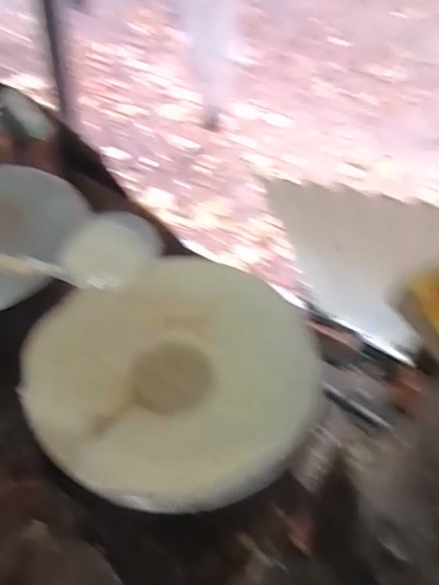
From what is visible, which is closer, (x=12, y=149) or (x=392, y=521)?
(x=392, y=521)

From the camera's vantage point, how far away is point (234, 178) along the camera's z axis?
2.48 meters

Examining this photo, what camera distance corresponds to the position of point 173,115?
2797 millimetres

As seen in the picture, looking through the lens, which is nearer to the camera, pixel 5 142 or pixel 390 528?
pixel 390 528

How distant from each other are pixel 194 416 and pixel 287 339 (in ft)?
0.60

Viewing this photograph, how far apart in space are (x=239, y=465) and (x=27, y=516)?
0.93 meters

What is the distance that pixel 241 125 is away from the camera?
2671 millimetres

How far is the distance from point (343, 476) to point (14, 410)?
0.66 meters

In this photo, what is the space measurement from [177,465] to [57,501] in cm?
87.4

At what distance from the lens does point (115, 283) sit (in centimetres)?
43.1

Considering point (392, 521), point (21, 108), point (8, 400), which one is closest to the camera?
point (392, 521)

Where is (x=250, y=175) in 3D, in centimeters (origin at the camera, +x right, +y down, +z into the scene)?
(16.0, -60.6, 248.3)

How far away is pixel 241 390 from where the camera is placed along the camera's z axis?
0.64m

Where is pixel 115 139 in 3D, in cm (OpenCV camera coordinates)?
(-60.8, -89.6, 275.1)

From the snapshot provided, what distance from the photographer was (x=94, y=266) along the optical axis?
430mm

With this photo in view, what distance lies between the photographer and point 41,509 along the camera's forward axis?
1244 mm

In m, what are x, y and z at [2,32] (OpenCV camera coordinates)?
(-1.080, -1.299, 2.312)

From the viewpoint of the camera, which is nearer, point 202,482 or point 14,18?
point 202,482

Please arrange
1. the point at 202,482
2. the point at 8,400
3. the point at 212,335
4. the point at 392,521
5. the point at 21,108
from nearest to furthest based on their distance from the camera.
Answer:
the point at 202,482 < the point at 212,335 < the point at 392,521 < the point at 8,400 < the point at 21,108

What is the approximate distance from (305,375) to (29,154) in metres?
0.98

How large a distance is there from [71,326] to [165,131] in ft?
7.40

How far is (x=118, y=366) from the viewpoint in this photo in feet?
2.10

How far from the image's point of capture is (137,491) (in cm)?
53.3
